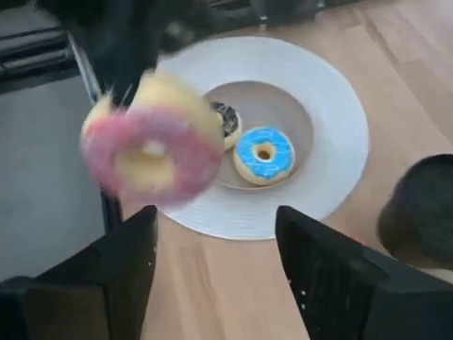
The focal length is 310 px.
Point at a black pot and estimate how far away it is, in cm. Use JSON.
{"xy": [438, 213], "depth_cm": 30.9}
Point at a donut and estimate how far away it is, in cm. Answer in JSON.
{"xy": [264, 151], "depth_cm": 42.5}
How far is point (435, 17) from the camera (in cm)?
53.7
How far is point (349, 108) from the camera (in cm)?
47.3
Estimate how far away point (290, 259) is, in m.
0.098
